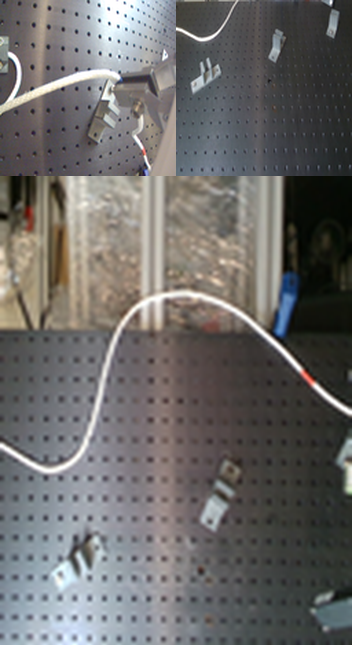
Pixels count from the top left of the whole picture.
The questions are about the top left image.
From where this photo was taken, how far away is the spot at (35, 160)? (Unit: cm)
20.0
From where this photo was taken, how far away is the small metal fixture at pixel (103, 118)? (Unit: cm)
23.5
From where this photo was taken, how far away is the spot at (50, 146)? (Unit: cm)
21.4
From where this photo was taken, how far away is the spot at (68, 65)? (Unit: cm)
23.2
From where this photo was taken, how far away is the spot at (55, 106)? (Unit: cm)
22.0
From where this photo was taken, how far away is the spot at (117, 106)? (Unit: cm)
28.9
